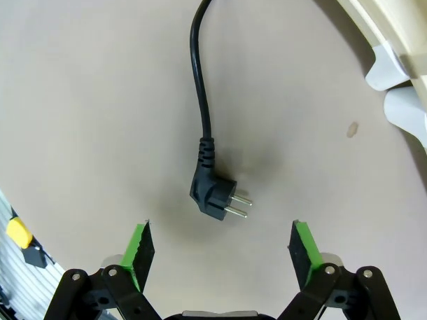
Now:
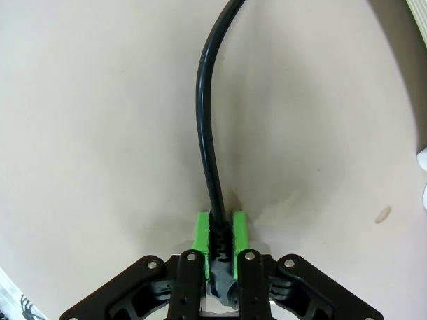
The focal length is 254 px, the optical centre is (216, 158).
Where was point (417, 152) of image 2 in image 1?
[364, 76]
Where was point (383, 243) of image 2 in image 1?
[362, 155]
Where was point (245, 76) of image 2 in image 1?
[224, 44]
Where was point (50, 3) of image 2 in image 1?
[87, 19]
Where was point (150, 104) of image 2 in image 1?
[167, 71]
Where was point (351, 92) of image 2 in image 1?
[296, 42]
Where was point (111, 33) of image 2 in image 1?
[135, 32]
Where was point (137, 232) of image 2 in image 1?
[165, 168]
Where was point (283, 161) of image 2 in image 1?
[260, 94]
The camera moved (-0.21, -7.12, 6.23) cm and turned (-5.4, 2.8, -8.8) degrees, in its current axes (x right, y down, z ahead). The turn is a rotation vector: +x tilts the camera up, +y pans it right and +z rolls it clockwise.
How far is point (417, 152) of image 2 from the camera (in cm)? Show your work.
In image 1: (364, 76)
Lens distortion: too large to triangulate
Estimated depth ≈ 14.3 cm
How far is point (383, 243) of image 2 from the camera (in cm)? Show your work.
In image 1: (362, 155)
Lens distortion: too large to triangulate
Estimated depth ≈ 16.6 cm
